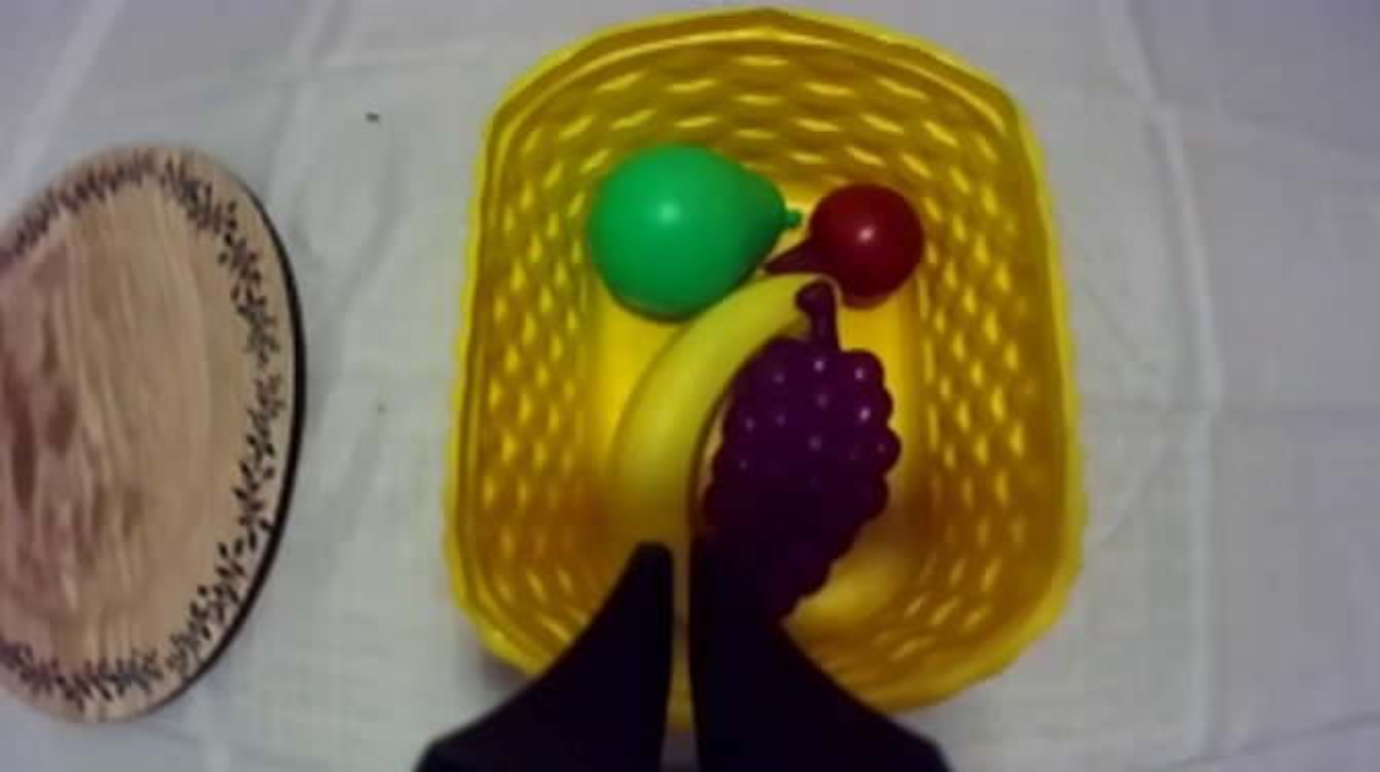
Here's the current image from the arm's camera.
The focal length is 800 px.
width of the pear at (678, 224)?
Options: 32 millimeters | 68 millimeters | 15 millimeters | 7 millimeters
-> 68 millimeters
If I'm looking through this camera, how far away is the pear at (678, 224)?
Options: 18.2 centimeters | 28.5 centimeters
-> 28.5 centimeters
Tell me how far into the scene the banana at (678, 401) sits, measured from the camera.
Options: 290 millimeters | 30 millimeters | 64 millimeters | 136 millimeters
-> 290 millimeters
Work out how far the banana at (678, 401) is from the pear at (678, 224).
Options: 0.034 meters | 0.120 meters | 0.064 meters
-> 0.064 meters
